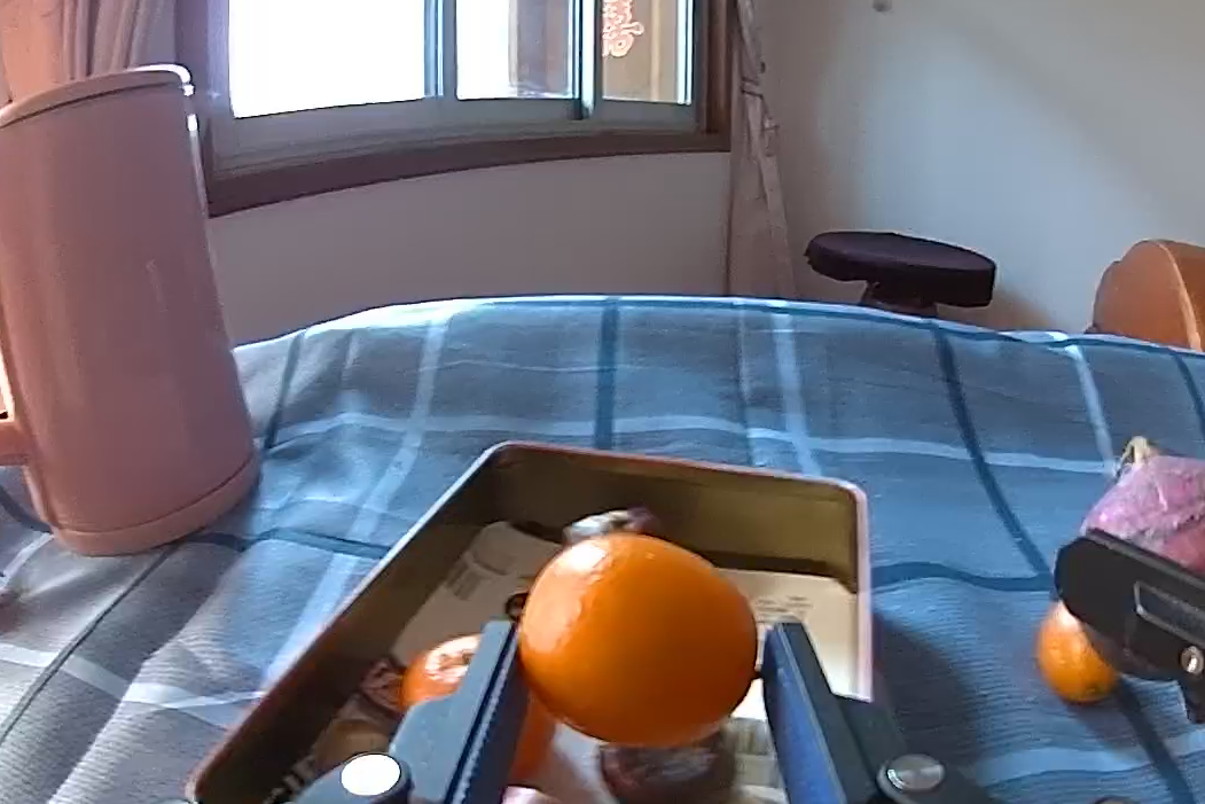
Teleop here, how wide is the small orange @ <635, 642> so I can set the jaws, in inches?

1.5 inches.

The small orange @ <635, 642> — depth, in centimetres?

10.0 centimetres.

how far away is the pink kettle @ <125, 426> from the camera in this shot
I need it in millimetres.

270 millimetres.

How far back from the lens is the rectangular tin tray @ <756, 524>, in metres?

0.276 metres.

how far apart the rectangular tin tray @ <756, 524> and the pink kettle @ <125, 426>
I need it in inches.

11.7 inches.

